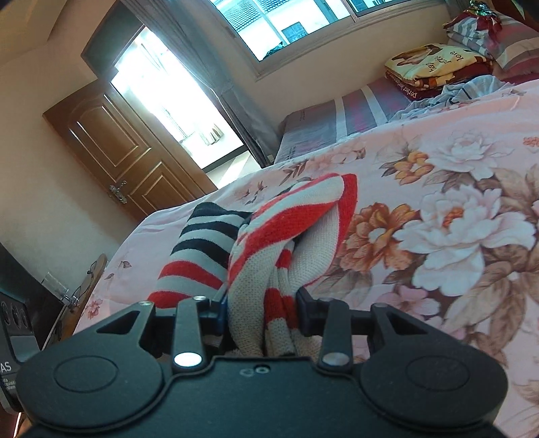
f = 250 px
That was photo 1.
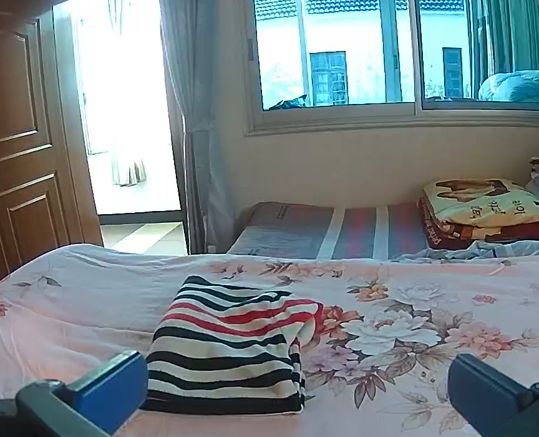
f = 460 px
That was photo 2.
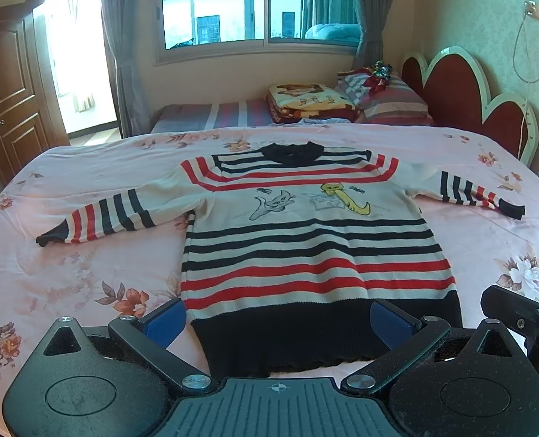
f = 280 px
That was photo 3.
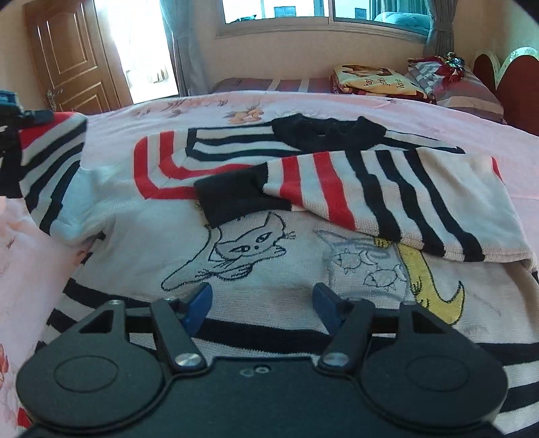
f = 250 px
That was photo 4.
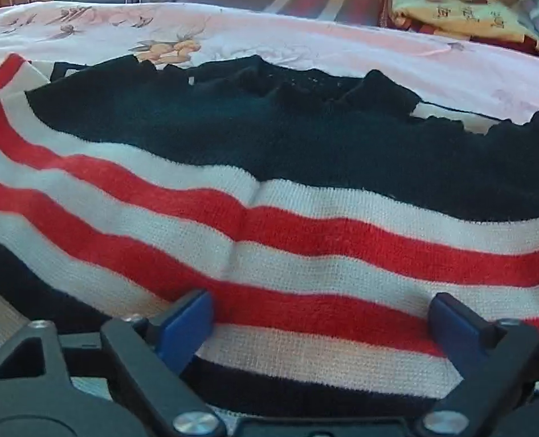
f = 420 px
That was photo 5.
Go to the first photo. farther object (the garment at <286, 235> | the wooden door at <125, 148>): the wooden door
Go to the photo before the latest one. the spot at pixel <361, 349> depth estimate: 6 centimetres
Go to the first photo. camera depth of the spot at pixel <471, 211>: 17 centimetres
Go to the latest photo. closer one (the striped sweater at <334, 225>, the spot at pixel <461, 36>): the striped sweater at <334, 225>
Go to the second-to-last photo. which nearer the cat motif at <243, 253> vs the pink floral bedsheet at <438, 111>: the cat motif
